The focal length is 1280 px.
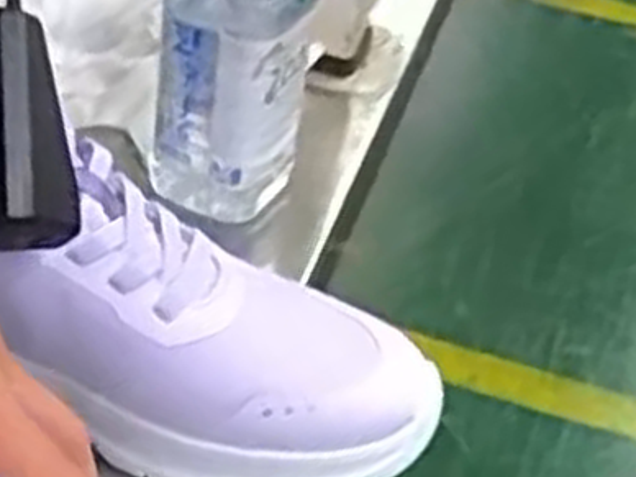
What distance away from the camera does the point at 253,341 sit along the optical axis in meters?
0.443

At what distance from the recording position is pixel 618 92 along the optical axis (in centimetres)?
79.4

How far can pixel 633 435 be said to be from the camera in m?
0.562

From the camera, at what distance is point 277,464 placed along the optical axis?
1.425ft

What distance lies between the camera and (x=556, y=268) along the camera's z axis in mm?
642

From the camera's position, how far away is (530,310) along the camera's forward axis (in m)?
0.609

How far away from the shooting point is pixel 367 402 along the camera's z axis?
1.465ft

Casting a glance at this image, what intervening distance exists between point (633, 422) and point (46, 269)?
10.92 inches

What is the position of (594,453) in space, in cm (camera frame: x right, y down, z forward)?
(11.4, 9.1, 55.1)

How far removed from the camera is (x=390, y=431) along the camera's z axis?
44.4 cm

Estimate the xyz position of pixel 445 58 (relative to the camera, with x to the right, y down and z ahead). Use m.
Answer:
(0.073, -0.105, 0.783)

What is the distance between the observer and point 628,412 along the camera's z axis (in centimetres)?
56.8

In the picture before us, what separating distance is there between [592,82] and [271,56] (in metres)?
0.319

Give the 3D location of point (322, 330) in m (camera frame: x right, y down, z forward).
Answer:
(0.001, 0.033, 0.461)
